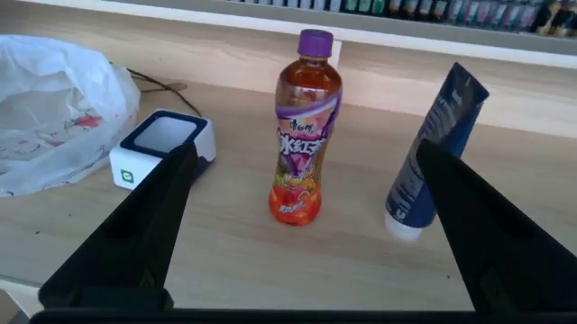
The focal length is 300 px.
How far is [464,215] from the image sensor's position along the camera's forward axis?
0.311 feet

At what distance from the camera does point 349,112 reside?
63.2 centimetres

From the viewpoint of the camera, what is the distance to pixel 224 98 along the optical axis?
25.77 inches

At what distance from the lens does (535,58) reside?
1.574 ft

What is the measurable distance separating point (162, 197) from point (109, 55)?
2.632 ft

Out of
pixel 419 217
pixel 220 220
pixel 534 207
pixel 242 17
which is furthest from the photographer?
pixel 242 17

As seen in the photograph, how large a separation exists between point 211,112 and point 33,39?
0.320m

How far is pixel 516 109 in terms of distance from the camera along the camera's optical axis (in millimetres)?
598

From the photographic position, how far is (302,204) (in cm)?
34.4

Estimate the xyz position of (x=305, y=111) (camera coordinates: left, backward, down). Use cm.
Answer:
(-1.5, -26.6, -4.6)

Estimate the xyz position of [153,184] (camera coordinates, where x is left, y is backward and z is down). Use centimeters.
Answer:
(4.2, -9.3, 0.7)

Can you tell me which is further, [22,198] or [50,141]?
[50,141]

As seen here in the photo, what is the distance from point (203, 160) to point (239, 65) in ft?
1.086

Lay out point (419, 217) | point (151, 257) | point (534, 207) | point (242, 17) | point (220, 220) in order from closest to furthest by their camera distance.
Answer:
point (151, 257), point (419, 217), point (220, 220), point (534, 207), point (242, 17)

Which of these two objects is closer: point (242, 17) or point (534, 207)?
point (534, 207)

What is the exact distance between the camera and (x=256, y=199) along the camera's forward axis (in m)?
0.408

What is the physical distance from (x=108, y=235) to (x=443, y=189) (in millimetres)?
108

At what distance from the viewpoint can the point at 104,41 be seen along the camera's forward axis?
2.314ft

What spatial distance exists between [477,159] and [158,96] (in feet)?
2.144

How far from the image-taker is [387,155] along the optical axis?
1.697ft

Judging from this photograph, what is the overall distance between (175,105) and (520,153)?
0.682 meters

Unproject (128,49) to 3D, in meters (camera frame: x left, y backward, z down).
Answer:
(0.385, -0.705, -0.270)

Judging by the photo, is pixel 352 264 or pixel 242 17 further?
pixel 242 17
